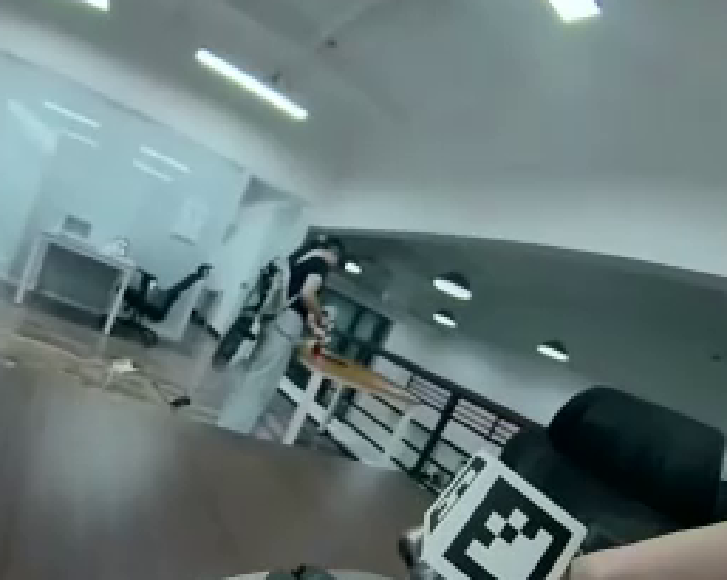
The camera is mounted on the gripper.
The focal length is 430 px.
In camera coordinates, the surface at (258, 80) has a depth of 3.82 m.
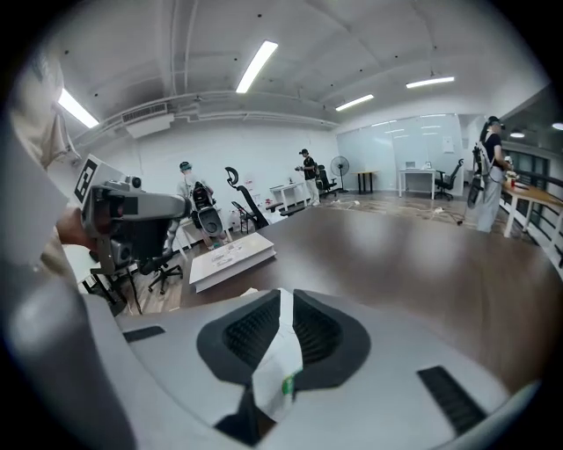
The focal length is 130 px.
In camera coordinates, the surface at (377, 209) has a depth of 2.56 m.
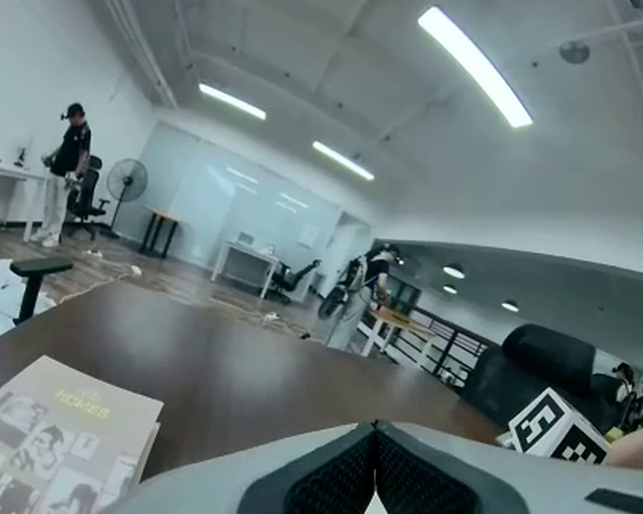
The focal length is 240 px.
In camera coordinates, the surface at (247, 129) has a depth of 4.73 m.
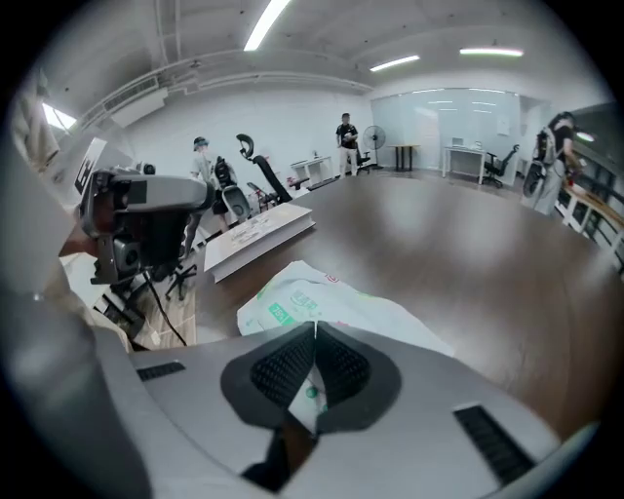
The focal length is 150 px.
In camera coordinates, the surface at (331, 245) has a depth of 0.28 m.
